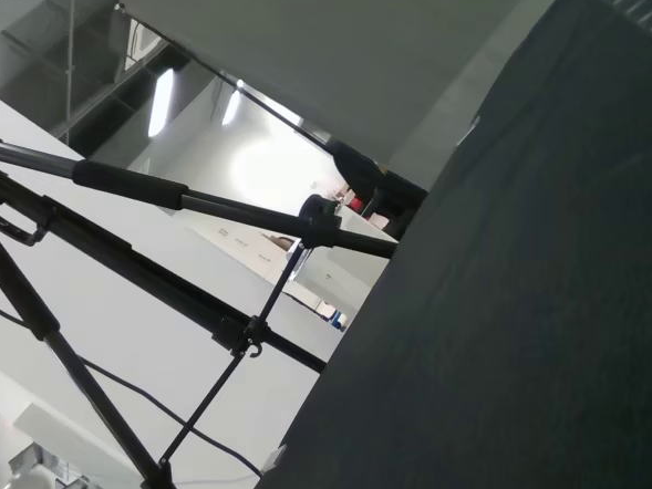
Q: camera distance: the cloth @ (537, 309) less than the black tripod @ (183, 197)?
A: yes
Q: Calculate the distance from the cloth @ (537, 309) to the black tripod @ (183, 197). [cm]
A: about 56.9 centimeters
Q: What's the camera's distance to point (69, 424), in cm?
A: about 206.6 centimeters
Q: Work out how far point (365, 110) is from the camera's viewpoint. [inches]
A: about 79.7 inches
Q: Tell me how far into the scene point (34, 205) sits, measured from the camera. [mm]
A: about 803 millimeters
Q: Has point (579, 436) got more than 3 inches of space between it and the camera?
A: yes
